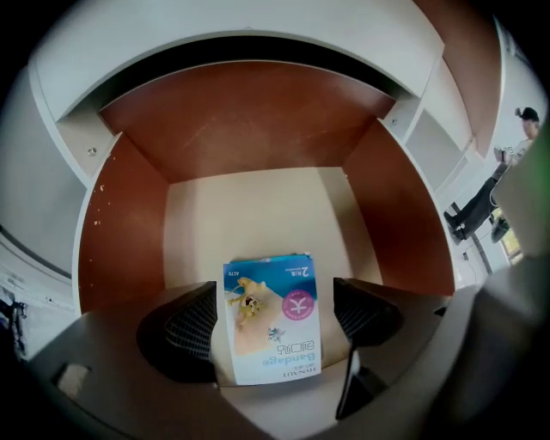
Of pixel (x=386, y=148) and pixel (x=214, y=285), is the latter farther from the camera? Answer yes or no.

No

Along the viewing direction, how far away is pixel (x=200, y=182), in inches?

Approx. 7.2 inches

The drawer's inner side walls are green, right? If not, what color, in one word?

Brown

camera distance: pixel (x=231, y=212) less than the open drawer seen at (x=249, y=137)? Answer yes or no.

No

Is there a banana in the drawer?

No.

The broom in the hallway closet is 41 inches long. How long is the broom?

The broom is 41 inches long.

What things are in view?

Bandage box, open drawer, gripper fingers, person

